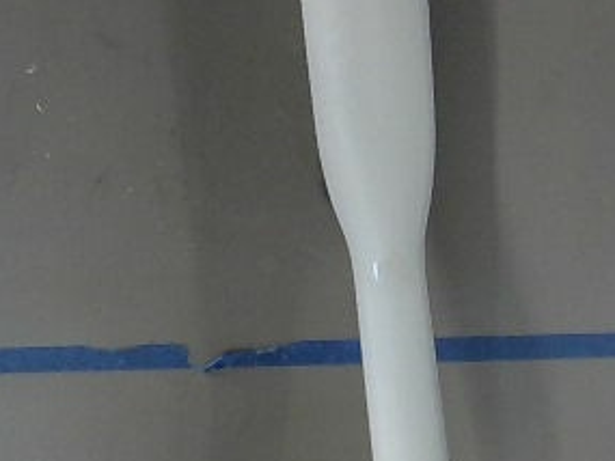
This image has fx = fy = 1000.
Query: Taking depth into account, what's the distance between the spot at pixel <322, 268> and the spot at pixel <348, 393> in cm? A rough figure will do.
Result: 5
Query: How much distance separates the camera from the spot at pixel <512, 104> in cm? A rough figure will do.
Result: 37
Query: What's the camera depth reading for the spot at pixel <326, 358> in cm? A rough figure will do.
Result: 37
Query: What distance separates the spot at pixel <566, 162> from the camera in cm? A rough figure will do.
Result: 37
Query: Find the depth of the spot at pixel <322, 268>. Measure in cm. A rough figure will do.
Result: 37
Query: In three-dimensional space, how far apart are the spot at pixel <525, 70> and the spot at pixel <281, 276> in cm? A rough figure will do.
Result: 12
